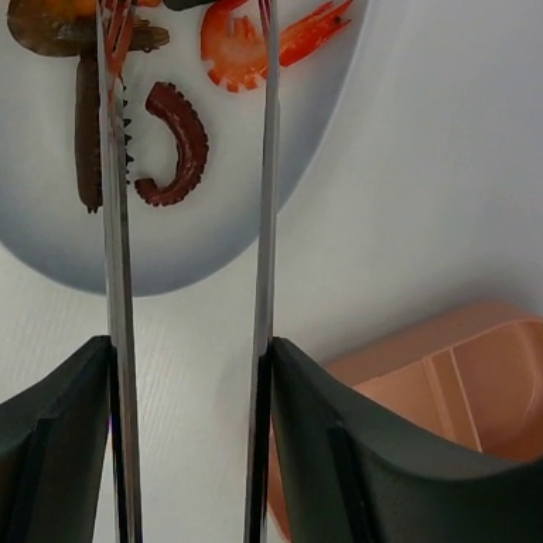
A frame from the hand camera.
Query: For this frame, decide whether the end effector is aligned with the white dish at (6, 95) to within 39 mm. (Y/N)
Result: N
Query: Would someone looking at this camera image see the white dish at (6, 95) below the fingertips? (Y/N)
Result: N
